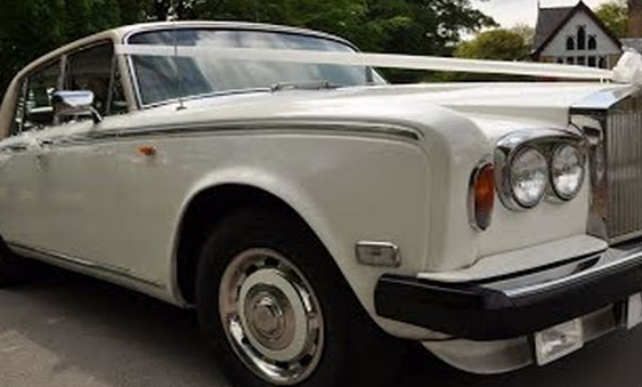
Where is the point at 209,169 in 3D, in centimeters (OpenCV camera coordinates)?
(-45, -10, 313)

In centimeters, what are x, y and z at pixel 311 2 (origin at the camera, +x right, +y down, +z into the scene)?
(-24, -507, 2064)

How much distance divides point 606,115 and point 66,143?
2793 millimetres

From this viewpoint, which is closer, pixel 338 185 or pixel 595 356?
pixel 338 185

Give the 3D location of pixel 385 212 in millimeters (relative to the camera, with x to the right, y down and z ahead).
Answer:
(209, 62, 2492)

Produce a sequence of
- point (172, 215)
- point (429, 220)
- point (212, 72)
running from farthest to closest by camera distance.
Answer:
point (212, 72), point (172, 215), point (429, 220)

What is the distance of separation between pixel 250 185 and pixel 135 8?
13430 mm

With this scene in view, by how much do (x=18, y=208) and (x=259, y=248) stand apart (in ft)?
8.37

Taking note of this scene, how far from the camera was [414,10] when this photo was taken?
119 feet

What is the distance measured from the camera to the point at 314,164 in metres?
2.68

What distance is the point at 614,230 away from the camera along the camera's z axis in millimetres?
2846

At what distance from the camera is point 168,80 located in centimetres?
392

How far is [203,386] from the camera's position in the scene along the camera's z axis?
3.47 metres

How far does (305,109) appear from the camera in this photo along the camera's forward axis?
9.37 ft

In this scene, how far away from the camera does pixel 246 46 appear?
14.4ft

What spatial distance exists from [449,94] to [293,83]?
1.10 m

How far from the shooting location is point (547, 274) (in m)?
2.48

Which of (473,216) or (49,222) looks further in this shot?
(49,222)

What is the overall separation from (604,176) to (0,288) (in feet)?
14.5

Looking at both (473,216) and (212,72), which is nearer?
(473,216)

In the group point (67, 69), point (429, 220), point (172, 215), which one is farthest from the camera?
point (67, 69)

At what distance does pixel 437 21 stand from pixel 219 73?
3659cm

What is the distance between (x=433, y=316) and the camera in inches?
93.4
